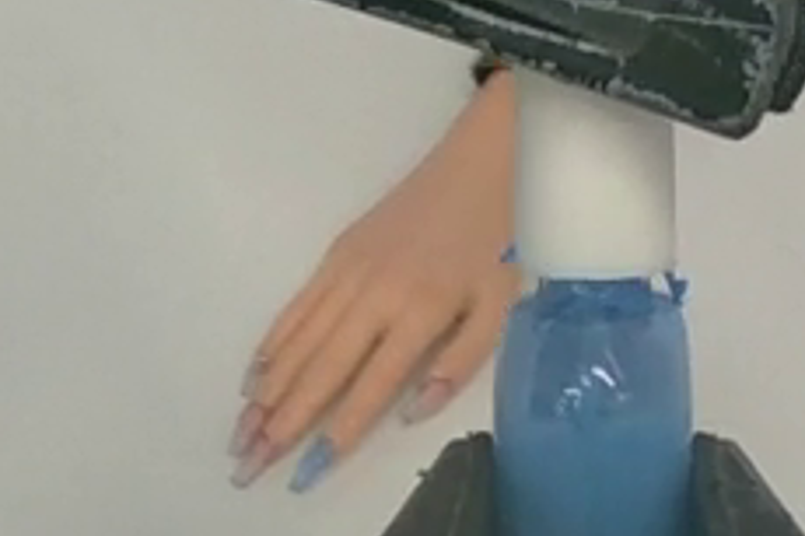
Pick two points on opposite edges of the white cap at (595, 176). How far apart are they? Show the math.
Physical size ≈ 1.6 cm
Edges: (516, 176), (673, 176)
Apparent size = 673 - 516 = 157 px
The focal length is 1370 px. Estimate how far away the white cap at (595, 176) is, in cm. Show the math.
Depth = focal length * physical size / apparent size = 1370 * 1.6 / 157 = 14.0 cm
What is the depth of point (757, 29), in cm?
11.9
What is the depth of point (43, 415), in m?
0.572
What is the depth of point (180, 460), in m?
0.569
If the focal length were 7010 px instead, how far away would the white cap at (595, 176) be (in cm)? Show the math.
Depth = focal length * physical size / apparent size = 7010 * 1.6 / 157 = 71.4 cm
